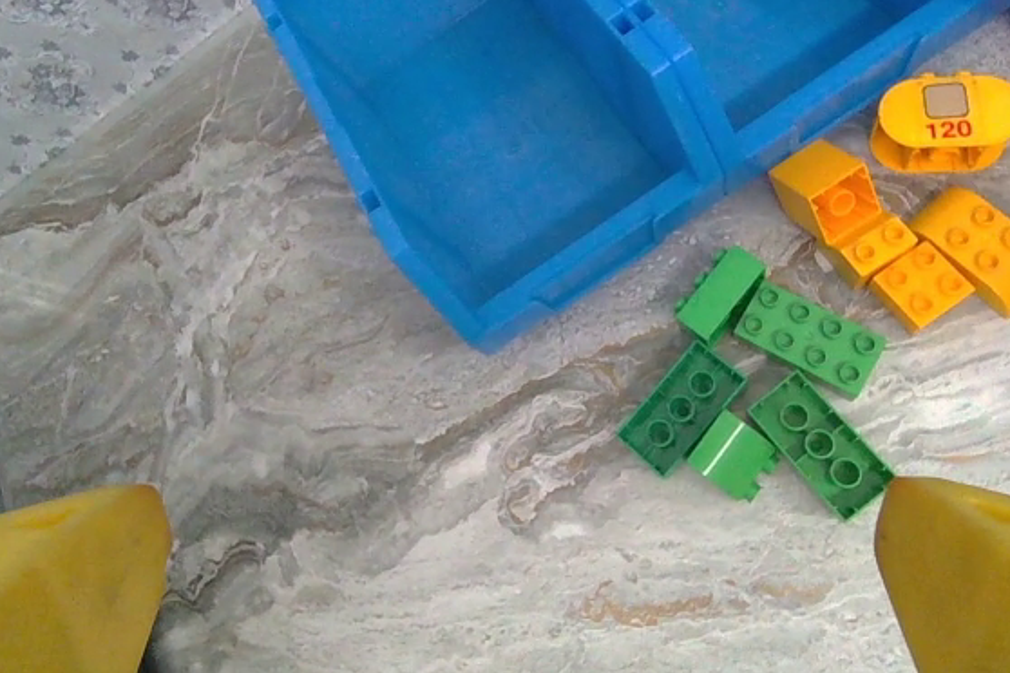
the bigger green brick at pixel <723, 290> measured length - 4.8 cm
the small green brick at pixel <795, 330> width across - 3.1 cm
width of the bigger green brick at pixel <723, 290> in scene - 2.5 cm
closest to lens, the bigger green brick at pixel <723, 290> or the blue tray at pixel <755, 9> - The bigger green brick
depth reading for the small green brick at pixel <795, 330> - 34.7 cm
